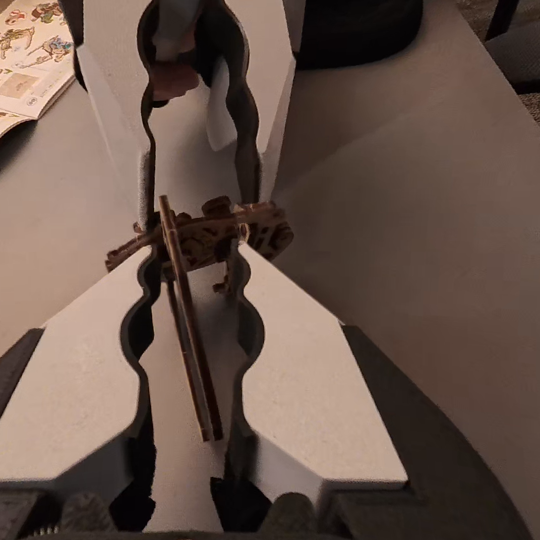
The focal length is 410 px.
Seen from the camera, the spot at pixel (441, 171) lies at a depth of 23.8 centimeters.
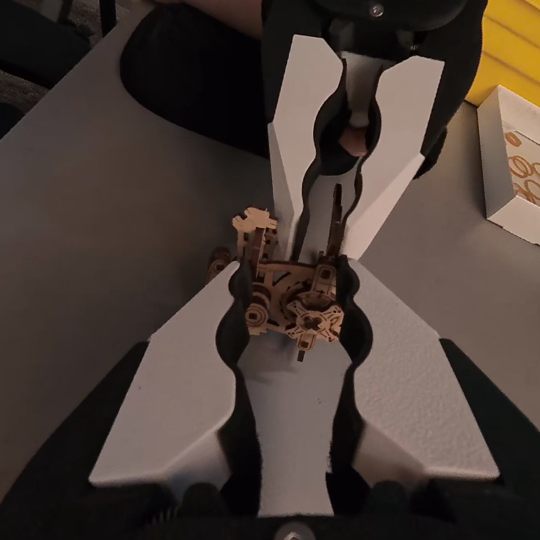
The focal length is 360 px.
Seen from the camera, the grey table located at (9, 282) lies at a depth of 17.8 centimeters.
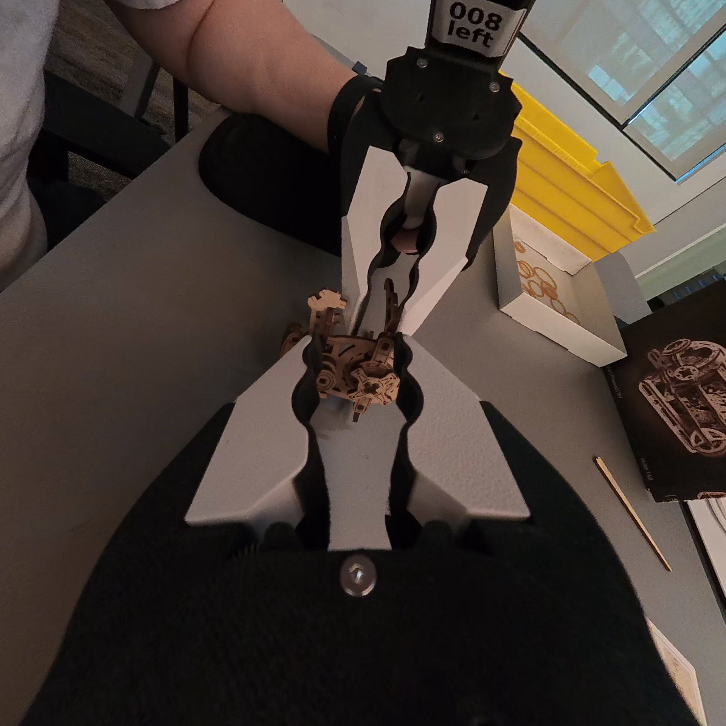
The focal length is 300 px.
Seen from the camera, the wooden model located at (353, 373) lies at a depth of 15.6 centimeters.
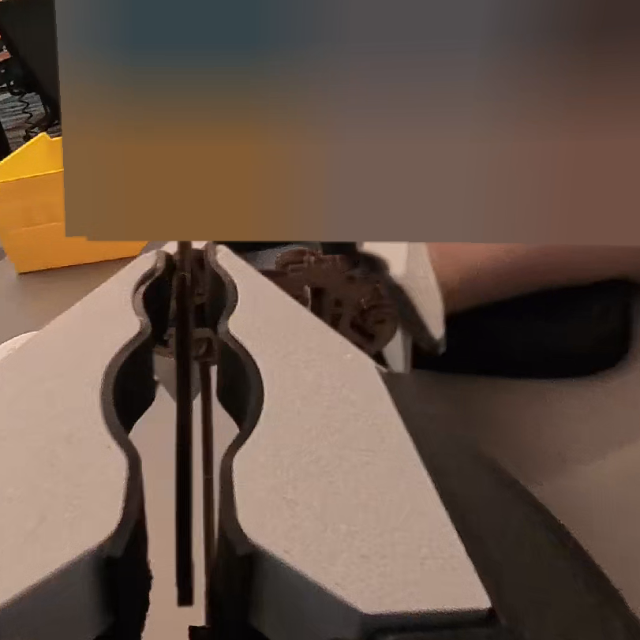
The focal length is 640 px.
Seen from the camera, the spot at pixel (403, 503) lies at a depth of 7.9 centimeters.
